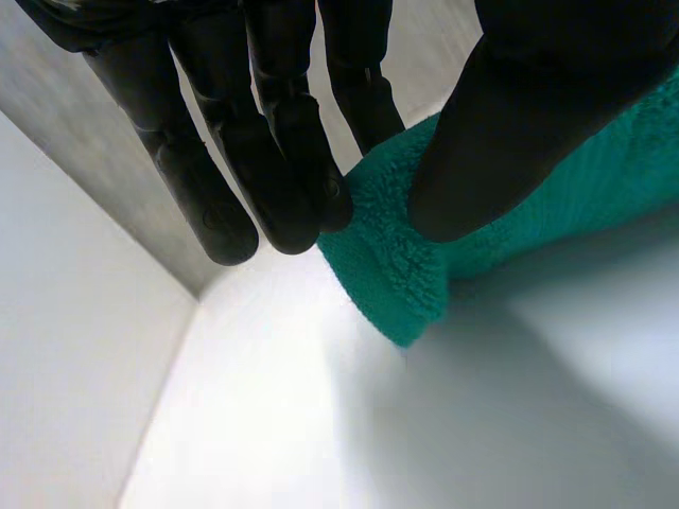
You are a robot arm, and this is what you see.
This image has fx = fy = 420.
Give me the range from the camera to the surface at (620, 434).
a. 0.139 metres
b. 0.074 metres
a
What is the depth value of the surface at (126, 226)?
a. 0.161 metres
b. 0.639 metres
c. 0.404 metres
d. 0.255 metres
b
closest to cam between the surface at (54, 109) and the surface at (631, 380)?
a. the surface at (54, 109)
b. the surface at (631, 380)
b
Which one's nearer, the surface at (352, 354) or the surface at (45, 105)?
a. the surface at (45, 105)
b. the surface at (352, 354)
b
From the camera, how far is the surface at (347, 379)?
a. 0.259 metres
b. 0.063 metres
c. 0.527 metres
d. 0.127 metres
a
